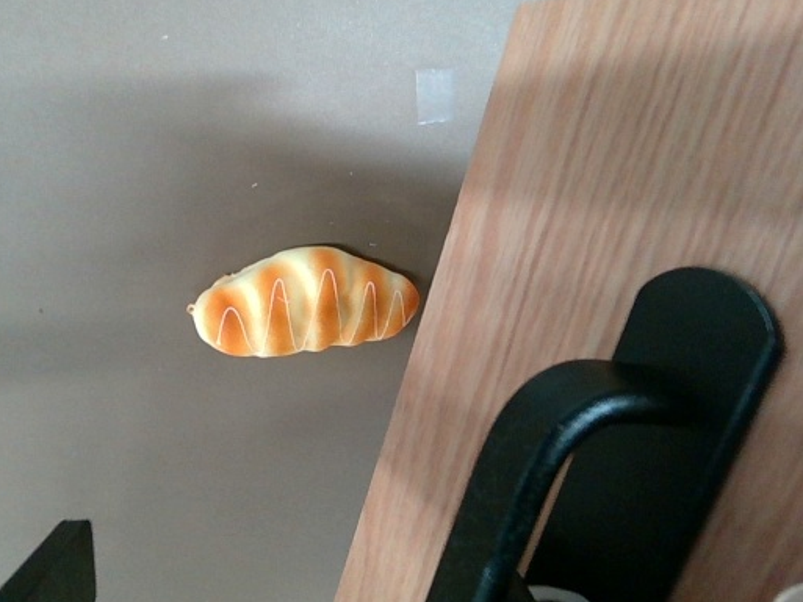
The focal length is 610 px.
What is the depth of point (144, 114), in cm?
31.7
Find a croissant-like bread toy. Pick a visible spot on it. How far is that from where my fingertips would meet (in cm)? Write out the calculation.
Where the fingertips would meet: at (268, 498), depth ≈ 16.3 cm
Croissant-like bread toy: at (306, 304), depth ≈ 33.5 cm
Ahead = object depth - fingertip depth = 33.5 - 16.3 = 17.2 cm
Right of the fingertips ≈ 0.8 cm
Down from the fingertips ≈ -5.3 cm
Distance = √(ahead² + right² + down²) = √(17.2² + 0.8² + (-5.3)²) = 18.0 cm
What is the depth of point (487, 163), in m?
0.178
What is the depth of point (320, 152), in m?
0.348
